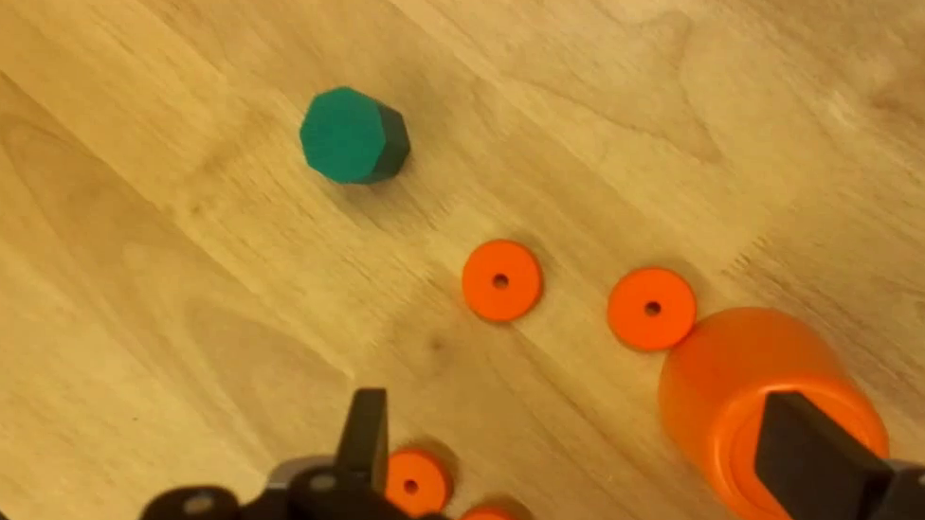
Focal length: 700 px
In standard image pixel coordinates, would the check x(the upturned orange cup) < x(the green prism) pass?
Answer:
No
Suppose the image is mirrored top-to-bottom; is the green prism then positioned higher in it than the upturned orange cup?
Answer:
No
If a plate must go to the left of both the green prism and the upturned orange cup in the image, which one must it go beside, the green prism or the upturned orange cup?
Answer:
The green prism
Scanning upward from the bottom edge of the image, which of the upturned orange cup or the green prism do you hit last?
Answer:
The green prism
